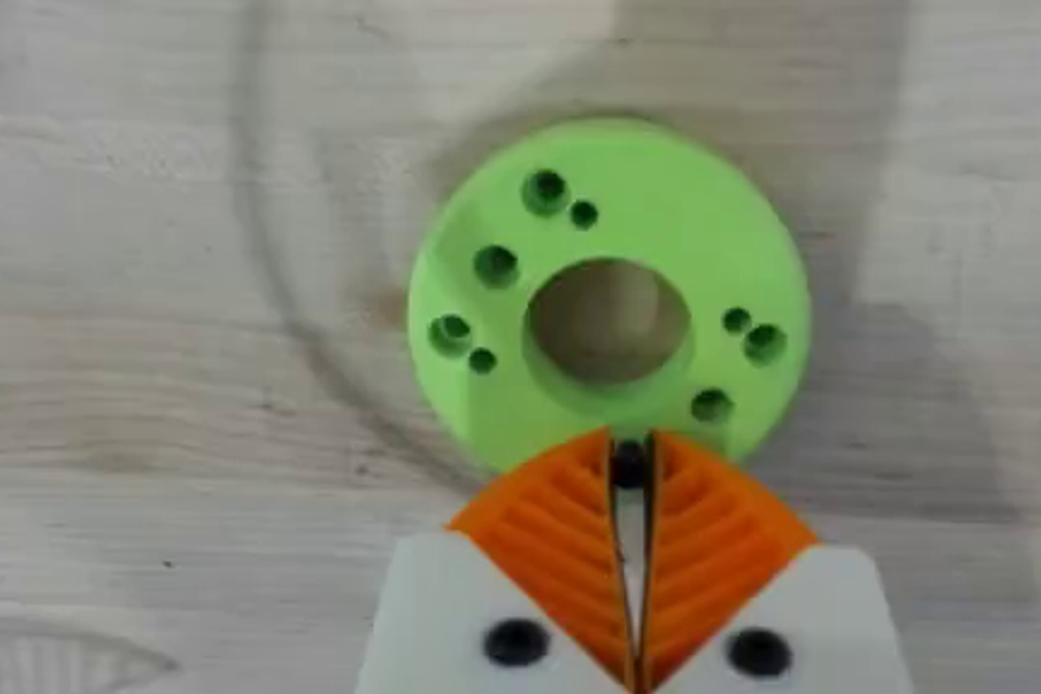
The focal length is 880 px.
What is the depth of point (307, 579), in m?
0.250
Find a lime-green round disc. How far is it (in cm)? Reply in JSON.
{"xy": [608, 191], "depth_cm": 19.7}
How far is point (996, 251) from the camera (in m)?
0.205
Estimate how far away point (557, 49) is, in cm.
18.7
